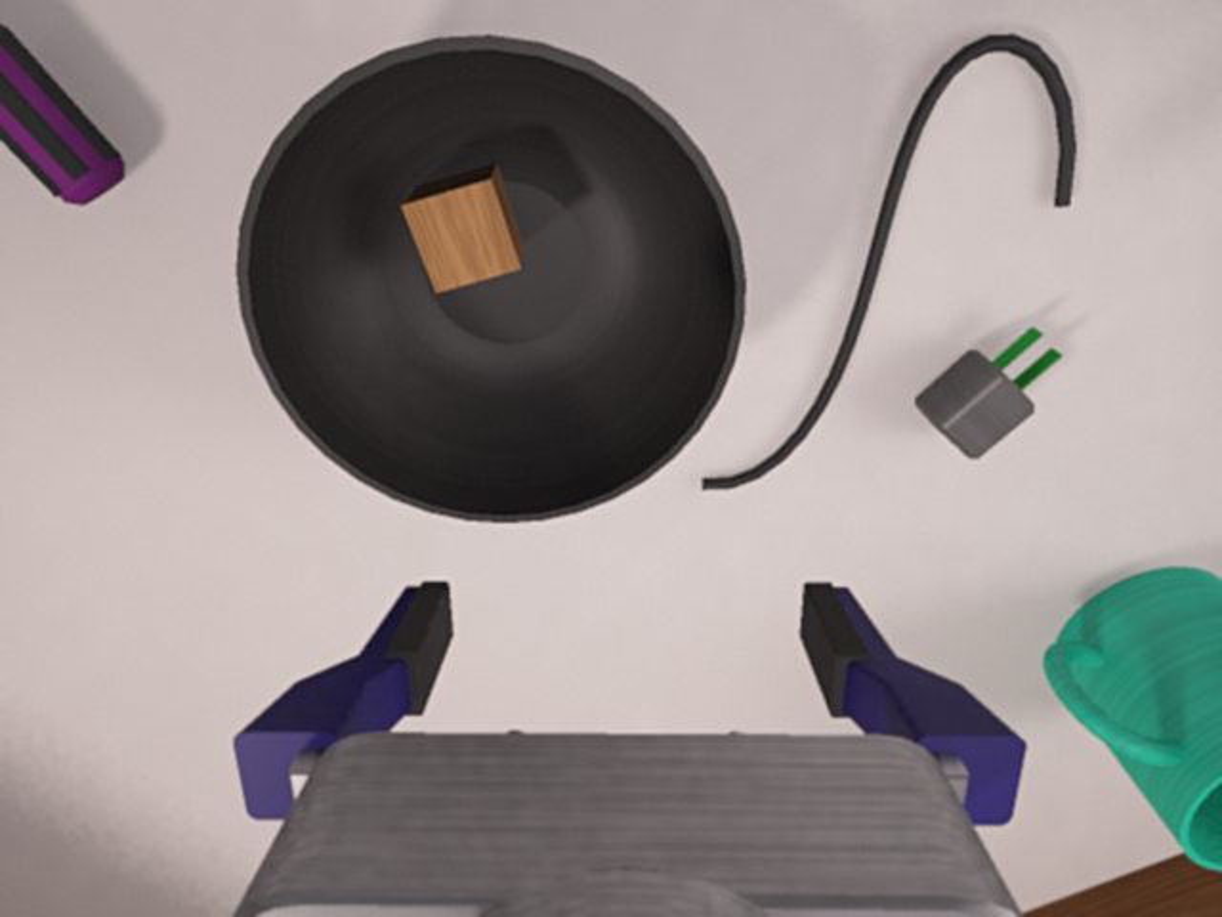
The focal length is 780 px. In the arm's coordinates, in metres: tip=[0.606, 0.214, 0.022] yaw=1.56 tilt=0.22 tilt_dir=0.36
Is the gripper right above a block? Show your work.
Block: at (464, 228)
Going straight down, the gripper lands at: (601, 404)
Offset right in the image ~ -0.040 m
Offset up in the image ~ 0.066 m
Image right, in the arm's axes = (cos(yaw), sin(yaw)) = (cos(1.56), sin(1.56)) = (0.011, 1.000)
Image up, in the arm's axes = (-sin(yaw), cos(yaw)) = (-1.000, 0.011)
Move = offset right * image right + offset up * image up = -0.040 * (0.011, 1.000) + 0.066 * (-1.000, 0.011) = (-0.066, -0.039) m
Goal = tip + move = (0.606, 0.214) + (-0.066, -0.039) = (0.540, 0.175) m
Length of the move = sqrt((-0.066)**2 + (-0.039)**2) = 0.077 m
Lined up (within 0.02 m)? 0.077 >= 0.02, so no
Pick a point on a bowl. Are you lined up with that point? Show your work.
Bowl: at (508, 352)
Going straight down, the gripper lands at: (601, 404)
Offset right in the image ~ -0.032 m
Offset up in the image ~ 0.015 m
Image right, in the arm's axes = (cos(yaw), sin(yaw)) = (cos(1.56), sin(1.56)) = (0.011, 1.000)
Image up, in the arm's axes = (-sin(yaw), cos(yaw)) = (-1.000, 0.011)
Move = offset right * image right + offset up * image up = -0.032 * (0.011, 1.000) + 0.015 * (-1.000, 0.011) = (-0.015, -0.032) m
Goal = tip + move = (0.606, 0.214) + (-0.015, -0.032) = (0.591, 0.182) m
Length of the move = sqrt((-0.015)**2 + (-0.032)**2) = 0.035 m
Lined up (within 0.02 m)? 0.035 >= 0.02, so no
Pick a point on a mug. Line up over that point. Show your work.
Mug: at (1156, 692)
Going straight down, the gripper lands at: (601, 404)
Offset right in the image ~ 0.222 m
Offset up in the image ~ -0.124 m
Image right, in the arm's axes = (cos(yaw), sin(yaw)) = (cos(1.56), sin(1.56)) = (0.011, 1.000)
Image up, in the arm's axes = (-sin(yaw), cos(yaw)) = (-1.000, 0.011)
Move = offset right * image right + offset up * image up = 0.222 * (0.011, 1.000) + (-0.124) * (-1.000, 0.011) = (0.126, 0.221) m
Goal = tip + move = (0.606, 0.214) + (0.126, 0.221) = (0.732, 0.435) m
Length of the move = sqrt(0.126**2 + 0.221**2) = 0.254 m
Lined up already (within 0.02 m)? 0.254 >= 0.02, so no
